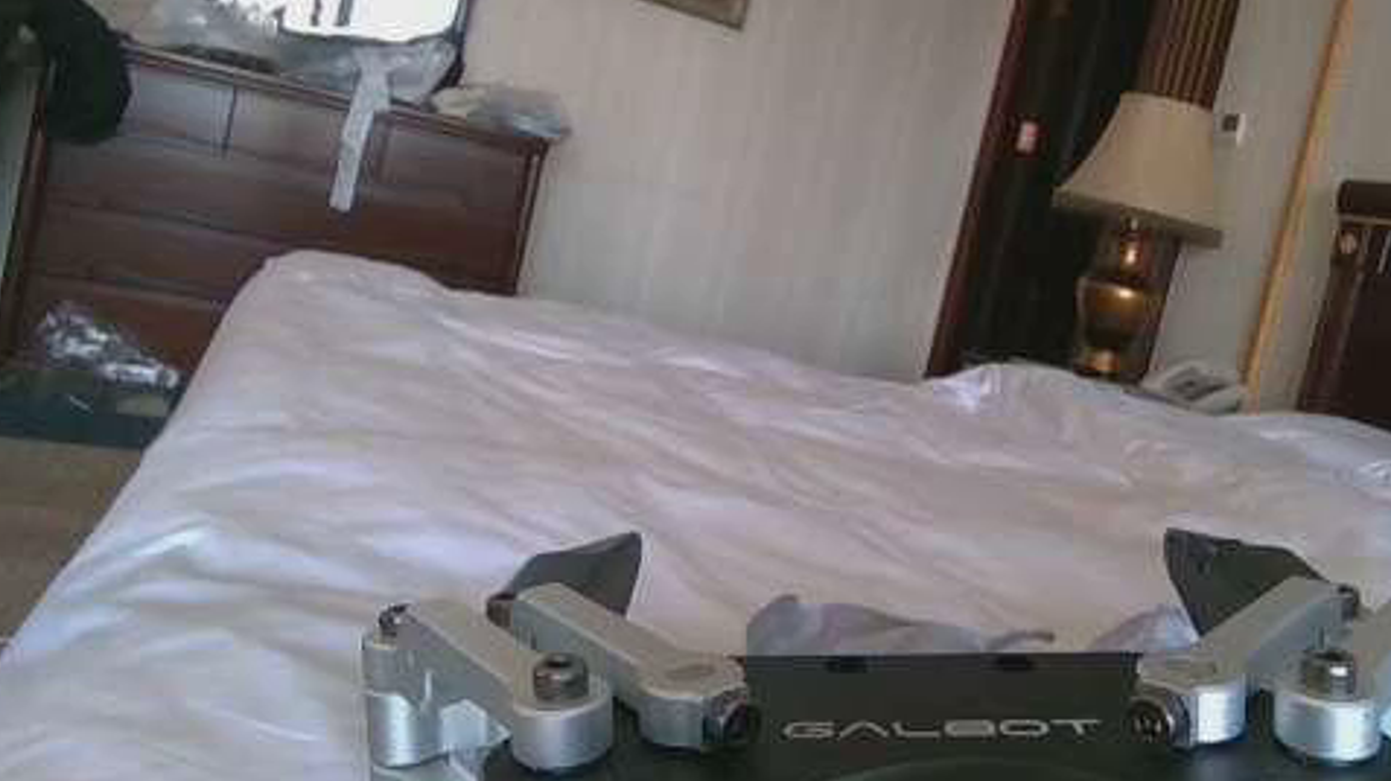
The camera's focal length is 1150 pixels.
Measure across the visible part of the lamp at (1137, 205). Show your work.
True span ≈ 70.1 cm
Edge pixels: (1129, 94), (1149, 353)
Span in pixels = √((1149 − 1129)² + (353 − 94)²) = 260 px
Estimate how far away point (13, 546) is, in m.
1.940
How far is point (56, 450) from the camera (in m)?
2.465
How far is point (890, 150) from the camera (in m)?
4.093
